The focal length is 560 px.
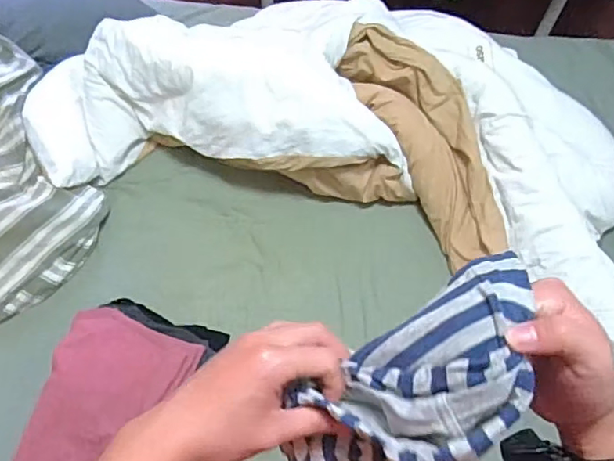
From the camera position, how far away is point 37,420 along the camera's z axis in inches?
41.04

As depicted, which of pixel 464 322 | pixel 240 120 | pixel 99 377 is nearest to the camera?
pixel 464 322

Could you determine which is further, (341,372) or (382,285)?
(382,285)

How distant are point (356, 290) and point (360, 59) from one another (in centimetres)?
50.9

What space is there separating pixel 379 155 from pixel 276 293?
1.194 feet

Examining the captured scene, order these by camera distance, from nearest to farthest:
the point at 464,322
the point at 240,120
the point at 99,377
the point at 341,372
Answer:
the point at 464,322
the point at 341,372
the point at 99,377
the point at 240,120

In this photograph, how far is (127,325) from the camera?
1.070 m

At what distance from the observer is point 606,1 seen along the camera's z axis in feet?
6.373

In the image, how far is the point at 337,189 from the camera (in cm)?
125.6

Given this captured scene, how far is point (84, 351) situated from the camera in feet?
3.480

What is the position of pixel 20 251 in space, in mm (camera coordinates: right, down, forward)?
(-577, 44, 1171)

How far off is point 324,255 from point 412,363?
88.0cm

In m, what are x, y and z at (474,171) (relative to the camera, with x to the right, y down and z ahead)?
(0.365, -0.129, 1.215)

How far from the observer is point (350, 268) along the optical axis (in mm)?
1225

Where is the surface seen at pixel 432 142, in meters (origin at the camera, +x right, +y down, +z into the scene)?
(0.277, -0.192, 1.232)

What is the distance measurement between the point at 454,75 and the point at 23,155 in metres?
0.940

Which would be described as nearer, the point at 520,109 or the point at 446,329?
the point at 446,329

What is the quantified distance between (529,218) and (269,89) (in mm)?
597

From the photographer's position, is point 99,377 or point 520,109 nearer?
point 99,377

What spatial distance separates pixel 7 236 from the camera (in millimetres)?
1166

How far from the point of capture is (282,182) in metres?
1.350

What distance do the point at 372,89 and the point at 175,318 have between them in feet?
2.102

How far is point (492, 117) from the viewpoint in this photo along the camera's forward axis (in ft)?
3.972
